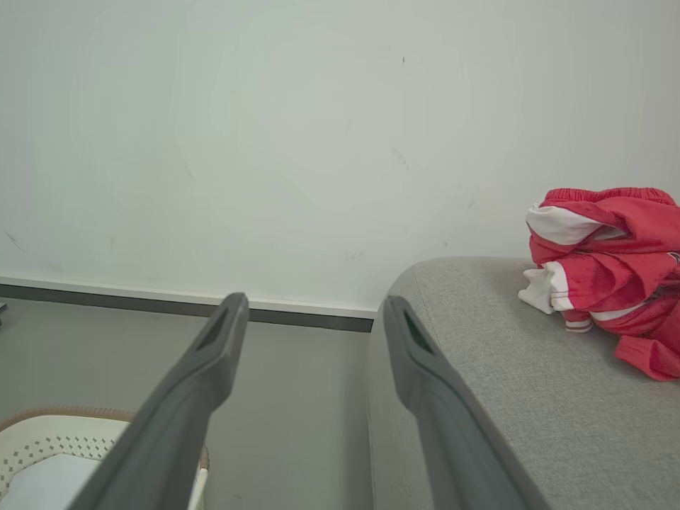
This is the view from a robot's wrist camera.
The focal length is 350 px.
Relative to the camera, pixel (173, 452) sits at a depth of 5.7 centimeters.
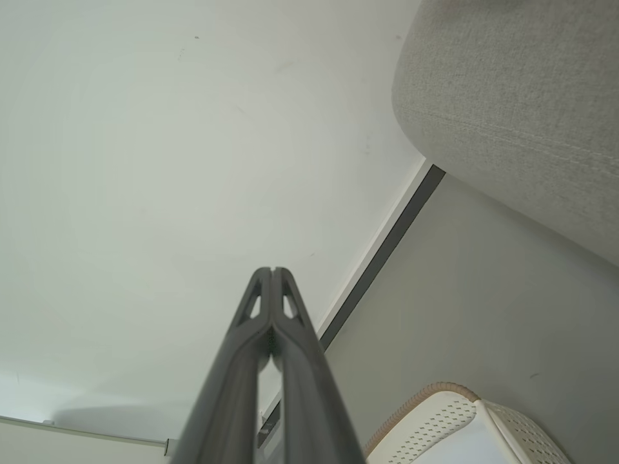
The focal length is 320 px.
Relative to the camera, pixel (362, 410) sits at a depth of 73.5 centimeters.
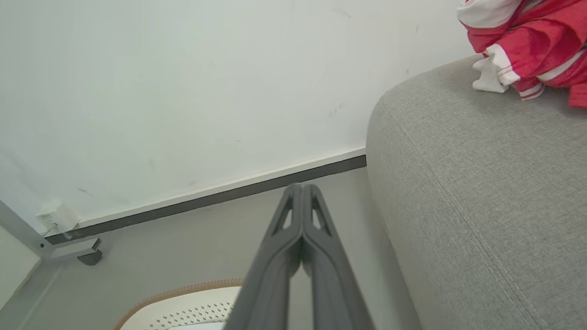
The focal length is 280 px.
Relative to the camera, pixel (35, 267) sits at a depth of 79.7 centimeters.
